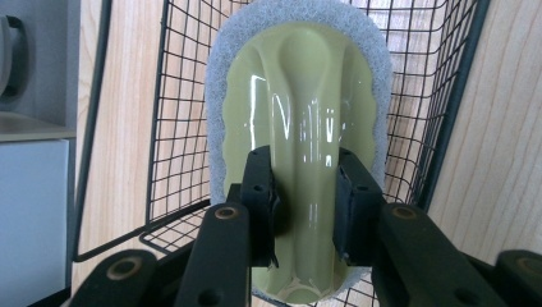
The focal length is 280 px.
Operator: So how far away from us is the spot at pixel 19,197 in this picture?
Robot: About 1093 mm.
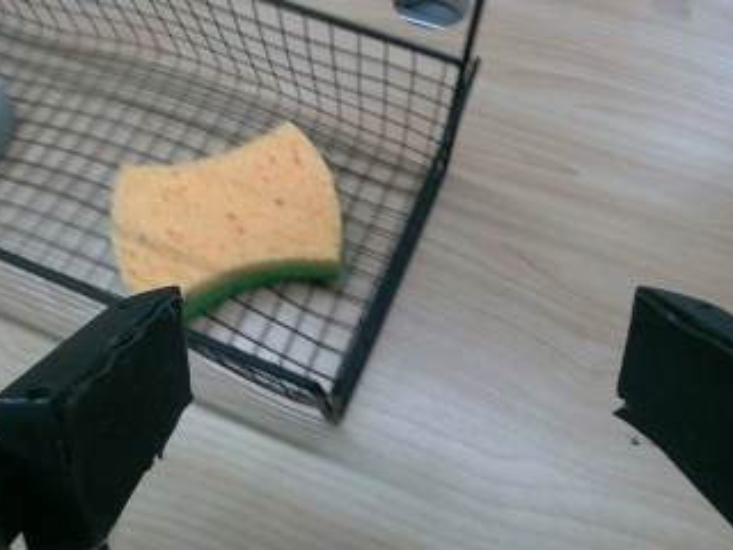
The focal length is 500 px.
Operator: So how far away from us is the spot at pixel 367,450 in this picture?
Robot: About 209 mm.
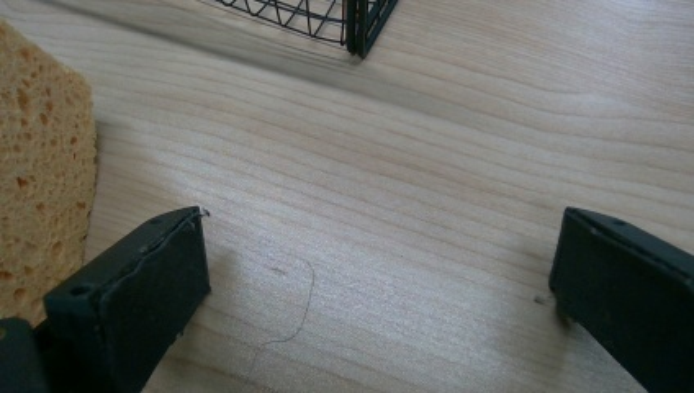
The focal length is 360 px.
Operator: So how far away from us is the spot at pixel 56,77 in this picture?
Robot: About 94 mm.
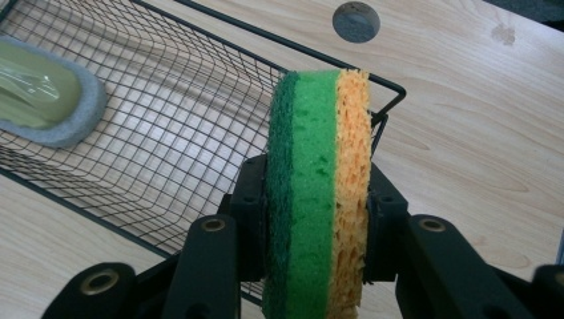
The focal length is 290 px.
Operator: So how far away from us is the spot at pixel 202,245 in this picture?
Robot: About 65 mm.
